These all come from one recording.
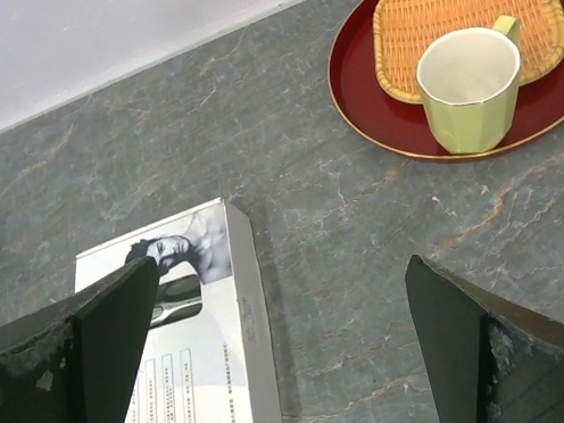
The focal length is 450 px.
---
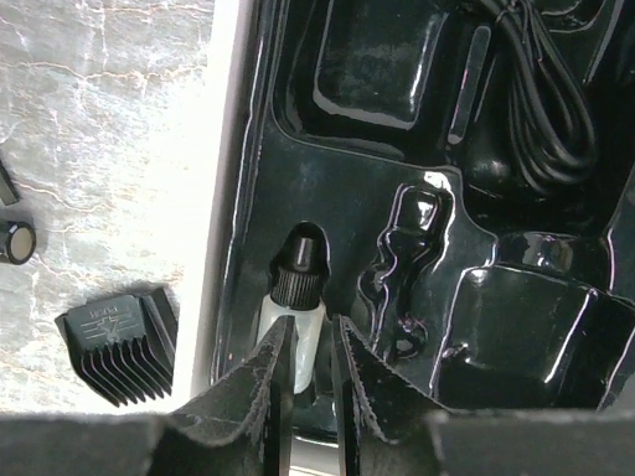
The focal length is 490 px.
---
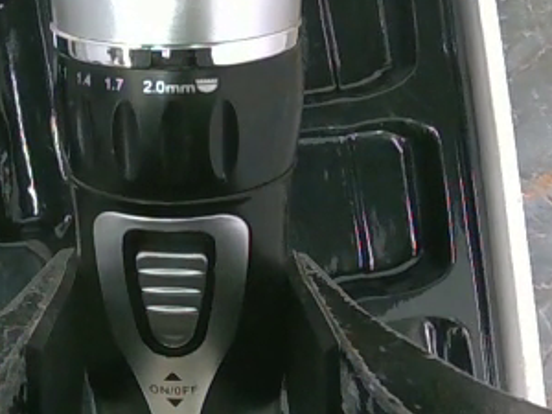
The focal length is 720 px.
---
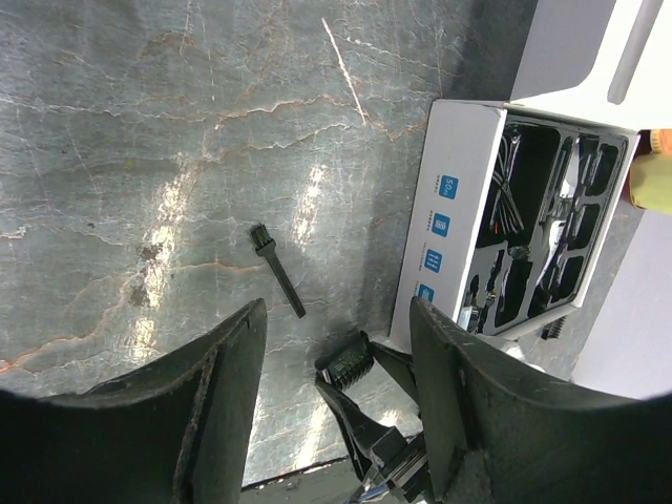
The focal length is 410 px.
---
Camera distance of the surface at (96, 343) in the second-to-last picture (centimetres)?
9.5
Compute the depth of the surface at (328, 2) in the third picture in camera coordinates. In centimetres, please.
21.3
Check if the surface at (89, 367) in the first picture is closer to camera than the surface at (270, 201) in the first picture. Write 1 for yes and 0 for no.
1
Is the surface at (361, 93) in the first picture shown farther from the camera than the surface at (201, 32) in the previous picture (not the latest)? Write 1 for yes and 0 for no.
1
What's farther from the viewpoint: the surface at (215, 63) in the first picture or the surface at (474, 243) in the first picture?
surface at (215, 63) in the first picture
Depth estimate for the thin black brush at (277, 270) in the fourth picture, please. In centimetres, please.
26.9
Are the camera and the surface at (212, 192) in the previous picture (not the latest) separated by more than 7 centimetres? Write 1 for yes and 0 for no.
1
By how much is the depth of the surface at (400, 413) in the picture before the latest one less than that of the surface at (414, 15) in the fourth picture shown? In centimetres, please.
19.7
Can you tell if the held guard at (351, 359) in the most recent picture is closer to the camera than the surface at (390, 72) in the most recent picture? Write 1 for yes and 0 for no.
0
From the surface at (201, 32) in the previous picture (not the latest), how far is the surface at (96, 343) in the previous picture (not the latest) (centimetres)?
4.4
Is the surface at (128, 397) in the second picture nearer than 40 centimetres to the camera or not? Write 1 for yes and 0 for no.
1
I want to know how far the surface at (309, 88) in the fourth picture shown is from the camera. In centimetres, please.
24.1
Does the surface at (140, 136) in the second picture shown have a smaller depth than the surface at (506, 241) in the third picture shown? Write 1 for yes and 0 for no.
1
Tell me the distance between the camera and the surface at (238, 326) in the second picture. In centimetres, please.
15.1
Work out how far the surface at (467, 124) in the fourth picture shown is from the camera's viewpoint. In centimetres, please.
28.2
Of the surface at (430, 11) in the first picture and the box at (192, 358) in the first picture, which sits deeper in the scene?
surface at (430, 11) in the first picture
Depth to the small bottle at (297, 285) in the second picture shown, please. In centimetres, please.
14.4
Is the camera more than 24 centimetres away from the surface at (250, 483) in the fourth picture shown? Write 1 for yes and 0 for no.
1
